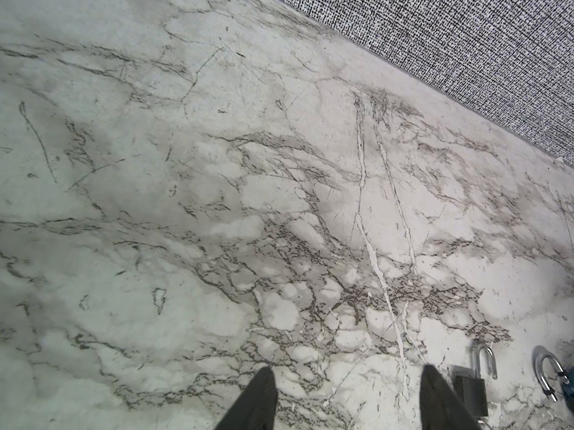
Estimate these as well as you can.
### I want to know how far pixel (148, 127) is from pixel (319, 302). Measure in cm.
19 centimeters

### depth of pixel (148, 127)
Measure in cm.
26 centimeters

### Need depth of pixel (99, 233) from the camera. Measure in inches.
9 inches

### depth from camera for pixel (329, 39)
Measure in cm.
37 centimeters

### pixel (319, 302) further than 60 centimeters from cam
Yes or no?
No

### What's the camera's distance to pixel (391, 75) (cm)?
38 centimeters

